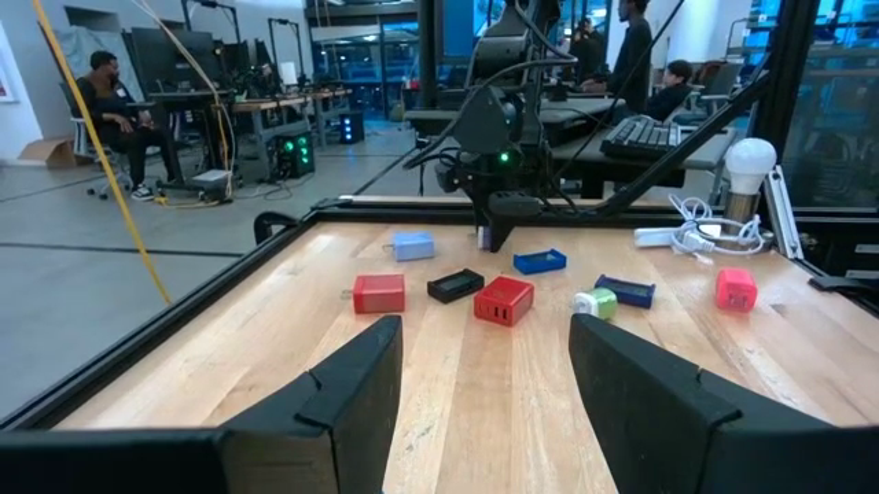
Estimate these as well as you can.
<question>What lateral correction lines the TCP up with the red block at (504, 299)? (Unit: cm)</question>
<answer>right by 5.3</answer>
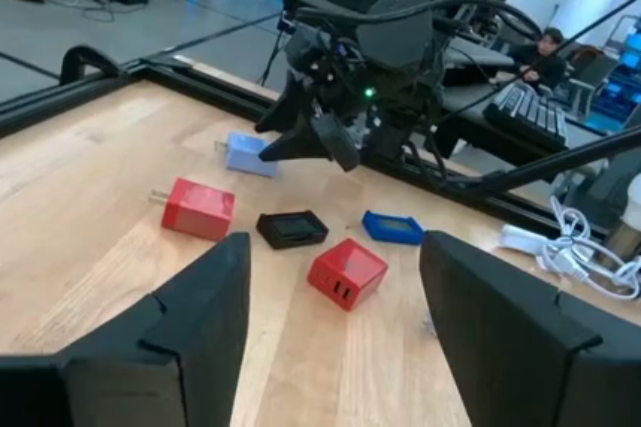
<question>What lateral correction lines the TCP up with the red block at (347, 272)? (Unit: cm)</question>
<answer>right by 3.6</answer>
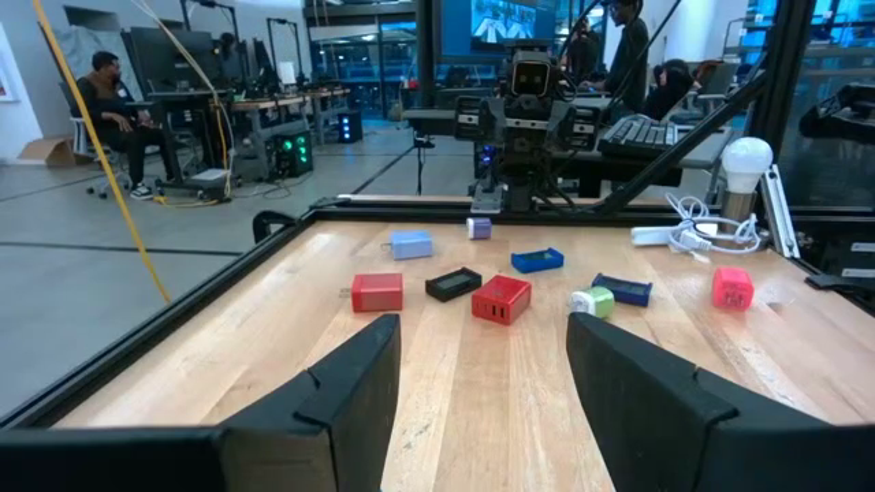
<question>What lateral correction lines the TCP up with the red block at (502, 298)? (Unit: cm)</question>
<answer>right by 5.2</answer>
